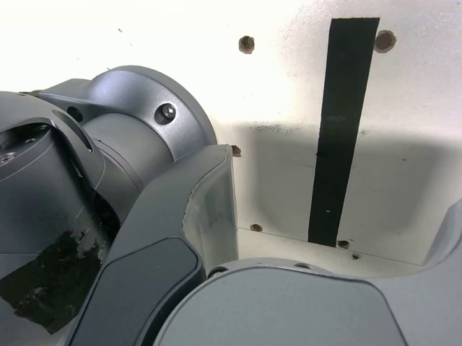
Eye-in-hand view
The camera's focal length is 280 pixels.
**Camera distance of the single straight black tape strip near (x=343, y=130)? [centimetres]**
15.5cm

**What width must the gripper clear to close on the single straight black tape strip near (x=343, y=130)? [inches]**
0.8in

